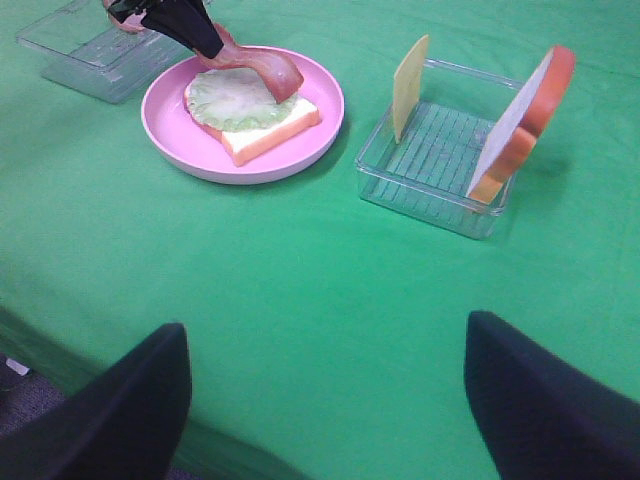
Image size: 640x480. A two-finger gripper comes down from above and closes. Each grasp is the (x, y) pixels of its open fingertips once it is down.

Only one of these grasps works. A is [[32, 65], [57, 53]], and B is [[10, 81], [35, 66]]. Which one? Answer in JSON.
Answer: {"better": "A", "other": "misses"}

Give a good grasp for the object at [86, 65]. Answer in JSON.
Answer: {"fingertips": [[47, 78], [86, 53]]}

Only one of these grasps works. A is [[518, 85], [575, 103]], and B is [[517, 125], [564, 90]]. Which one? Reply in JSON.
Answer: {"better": "A", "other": "too_narrow"}

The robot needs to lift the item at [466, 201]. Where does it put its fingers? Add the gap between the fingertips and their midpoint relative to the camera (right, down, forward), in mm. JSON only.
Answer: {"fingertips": [[519, 90], [572, 105]], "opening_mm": 43, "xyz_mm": [184, -101, 412]}

